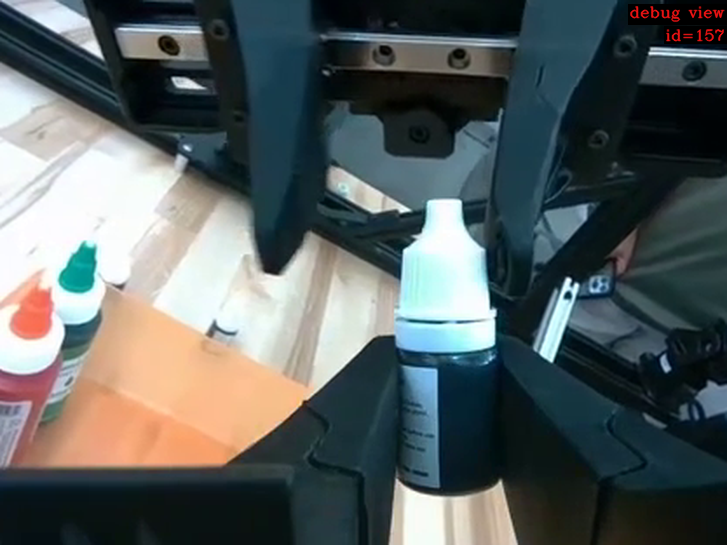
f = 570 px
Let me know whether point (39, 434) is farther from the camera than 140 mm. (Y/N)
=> Y
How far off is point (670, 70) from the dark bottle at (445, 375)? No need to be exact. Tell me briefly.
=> Around 110 mm, point to point.
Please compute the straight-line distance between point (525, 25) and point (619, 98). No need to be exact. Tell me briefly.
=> Somewhere around 34 mm.
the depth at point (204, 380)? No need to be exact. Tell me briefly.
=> 349 mm from the camera.
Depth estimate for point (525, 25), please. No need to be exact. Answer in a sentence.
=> Point (525, 25) sits about 121 mm away.
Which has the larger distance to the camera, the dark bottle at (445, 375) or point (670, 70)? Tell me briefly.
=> Point (670, 70), I'd say.
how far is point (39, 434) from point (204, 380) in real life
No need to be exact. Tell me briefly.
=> Roughly 89 mm.
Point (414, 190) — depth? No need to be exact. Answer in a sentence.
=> The depth is 780 mm.
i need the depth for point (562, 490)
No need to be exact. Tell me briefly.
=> Depth: 69 mm.
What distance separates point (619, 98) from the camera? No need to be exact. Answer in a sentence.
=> Point (619, 98) sits about 137 mm away.
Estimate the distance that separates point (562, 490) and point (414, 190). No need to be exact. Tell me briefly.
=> ~727 mm
